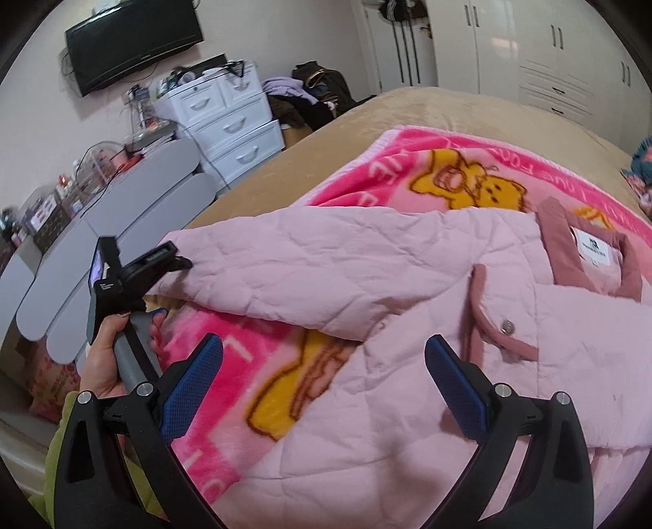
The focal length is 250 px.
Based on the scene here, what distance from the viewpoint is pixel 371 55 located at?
225.2 centimetres

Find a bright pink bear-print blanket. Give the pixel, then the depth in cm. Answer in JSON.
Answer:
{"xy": [461, 183], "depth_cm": 37.8}

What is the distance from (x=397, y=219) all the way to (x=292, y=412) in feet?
0.803

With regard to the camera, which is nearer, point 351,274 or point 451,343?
point 451,343

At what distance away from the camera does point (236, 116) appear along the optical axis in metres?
1.106

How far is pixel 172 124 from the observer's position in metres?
0.901

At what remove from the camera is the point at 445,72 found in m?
1.575

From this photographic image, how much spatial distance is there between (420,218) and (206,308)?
0.969 ft

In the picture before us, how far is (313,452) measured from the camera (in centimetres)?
15.4

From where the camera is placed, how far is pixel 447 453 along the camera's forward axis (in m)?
0.134

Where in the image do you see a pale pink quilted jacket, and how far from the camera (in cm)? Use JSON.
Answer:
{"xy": [408, 261], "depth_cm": 25.3}

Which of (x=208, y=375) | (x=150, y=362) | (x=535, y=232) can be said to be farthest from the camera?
(x=535, y=232)

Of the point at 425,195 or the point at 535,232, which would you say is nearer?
the point at 535,232

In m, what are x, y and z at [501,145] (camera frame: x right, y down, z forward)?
(0.434, -0.299, 0.444)

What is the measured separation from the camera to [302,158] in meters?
0.585

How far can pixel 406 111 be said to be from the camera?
75.1 centimetres

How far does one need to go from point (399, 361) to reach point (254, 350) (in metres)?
0.152

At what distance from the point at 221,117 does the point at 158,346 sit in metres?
1.240

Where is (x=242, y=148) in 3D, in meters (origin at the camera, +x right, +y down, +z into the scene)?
(-0.446, -0.649, 1.206)
